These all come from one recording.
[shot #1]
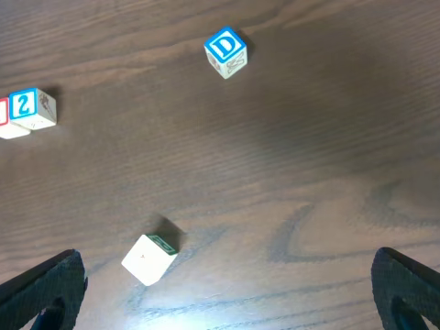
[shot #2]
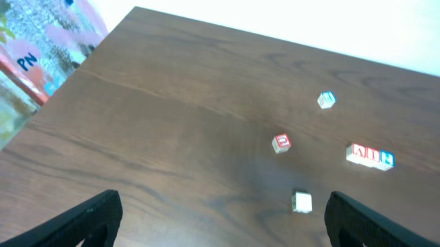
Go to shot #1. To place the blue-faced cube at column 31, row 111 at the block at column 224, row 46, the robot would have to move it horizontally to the right in the image.
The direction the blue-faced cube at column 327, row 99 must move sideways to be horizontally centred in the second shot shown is left.
